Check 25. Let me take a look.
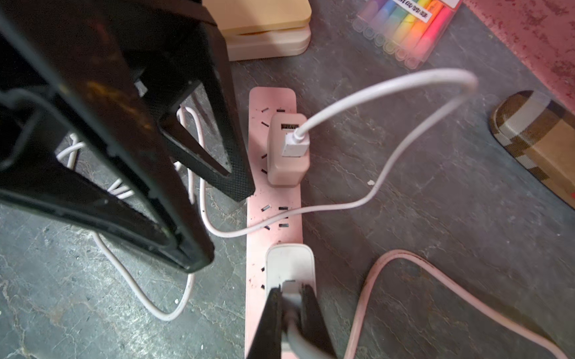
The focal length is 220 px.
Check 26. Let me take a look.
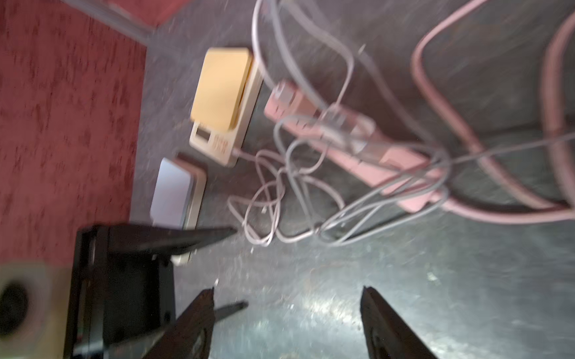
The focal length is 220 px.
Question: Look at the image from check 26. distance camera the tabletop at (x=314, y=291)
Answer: 0.282 m

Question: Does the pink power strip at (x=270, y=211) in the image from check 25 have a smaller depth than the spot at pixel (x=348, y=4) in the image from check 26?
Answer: yes

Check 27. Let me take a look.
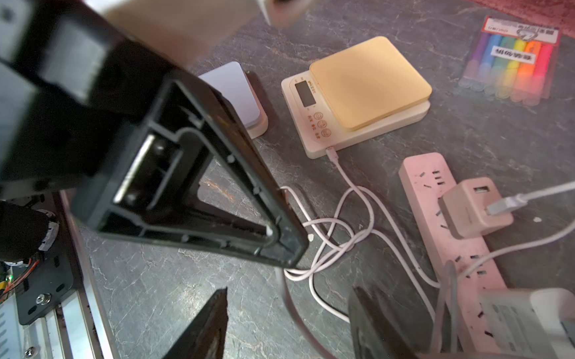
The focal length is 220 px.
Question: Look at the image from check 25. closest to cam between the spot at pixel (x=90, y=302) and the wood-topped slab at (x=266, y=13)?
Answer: the spot at pixel (x=90, y=302)

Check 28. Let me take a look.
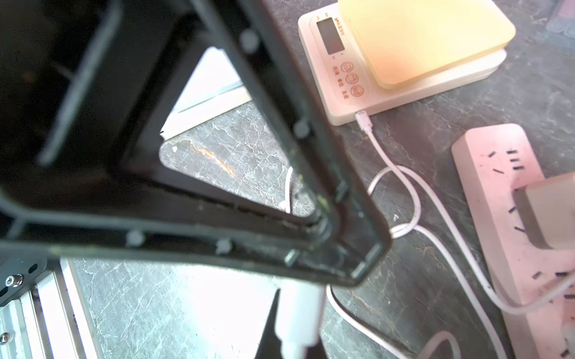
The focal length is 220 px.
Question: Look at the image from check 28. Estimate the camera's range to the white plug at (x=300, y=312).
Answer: 0.066 m

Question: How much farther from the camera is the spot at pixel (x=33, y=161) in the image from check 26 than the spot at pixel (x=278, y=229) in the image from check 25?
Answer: 0.339 m

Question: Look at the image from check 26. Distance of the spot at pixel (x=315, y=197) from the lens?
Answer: 0.293 m

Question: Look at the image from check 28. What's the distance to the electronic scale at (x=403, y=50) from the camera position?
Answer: 0.212 m

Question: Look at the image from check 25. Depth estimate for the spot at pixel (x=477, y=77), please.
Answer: 0.282 m

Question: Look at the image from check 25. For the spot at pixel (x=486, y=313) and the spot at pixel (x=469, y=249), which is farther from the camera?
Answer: the spot at pixel (x=469, y=249)

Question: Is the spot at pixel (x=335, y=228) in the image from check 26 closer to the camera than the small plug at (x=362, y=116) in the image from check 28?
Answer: no

